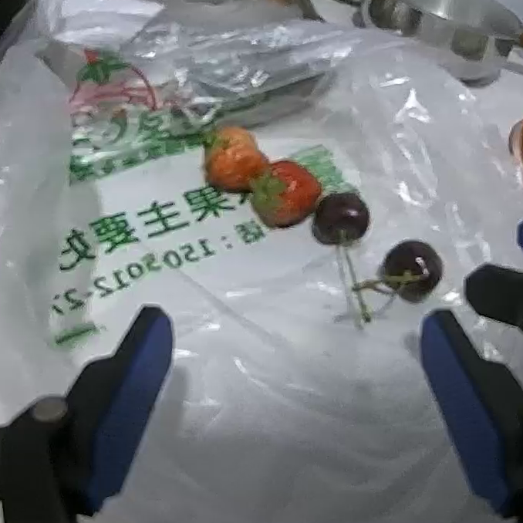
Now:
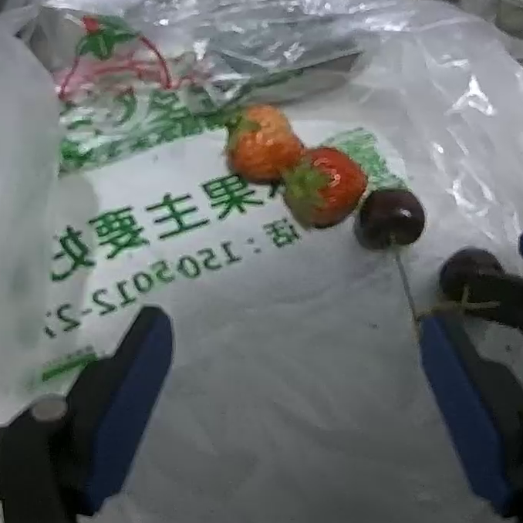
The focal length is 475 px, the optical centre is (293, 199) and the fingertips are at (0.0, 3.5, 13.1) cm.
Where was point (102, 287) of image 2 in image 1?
[101, 275]
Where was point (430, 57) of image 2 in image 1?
[374, 77]
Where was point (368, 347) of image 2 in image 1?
[322, 324]
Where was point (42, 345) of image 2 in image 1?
[53, 319]
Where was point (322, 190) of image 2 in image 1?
[281, 195]
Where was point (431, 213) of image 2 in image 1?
[379, 212]
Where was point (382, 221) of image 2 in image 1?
[333, 219]
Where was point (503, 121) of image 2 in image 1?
[441, 129]
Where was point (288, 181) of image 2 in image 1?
[255, 189]
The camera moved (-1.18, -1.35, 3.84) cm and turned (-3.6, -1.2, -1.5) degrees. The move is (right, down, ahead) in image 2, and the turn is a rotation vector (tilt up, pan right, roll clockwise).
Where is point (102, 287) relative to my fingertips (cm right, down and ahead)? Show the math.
In image 1: (101, 275)
Lens distortion: large, but it has little effect on this depth
Without the rotation = (101, 275) rotated by (3.6, 1.2, 1.5) degrees = (112, 239)
Shift in y = 239 - 287 = -48 px
Pixels from centre = 239 - 199 = 40 px
Depth = (focal length * move down - pixels from centre * move ahead) / shift = (475 * (-1.35) - 40 * 3.84) / (-48) = (-641.25 - 153.6) / (-48) = -794.85 / (-48) = 16.6 cm
Right of the camera: about -7.2 cm
Down from the camera: about 3.3 cm
From the fingertips = (right, down, depth) - fingertips = (-7.2, 3.3, 16.6) - (0.0, 3.5, 13.1) = (-7.2, -0.2, 3.5) cm
Between the fingers? no
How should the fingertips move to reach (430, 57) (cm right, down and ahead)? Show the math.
In image 1: (374, 77)
Lens distortion: too large to triangulate
Depth by eye: about 20.7 cm
Right of the camera: about 6.4 cm
Down from the camera: about -6.6 cm
From the fingertips = (right, down, depth) - fingertips = (6.4, -6.6, 20.7) - (0.0, 3.5, 13.1) = (6.4, -10.1, 7.6) cm
Between the fingers? no
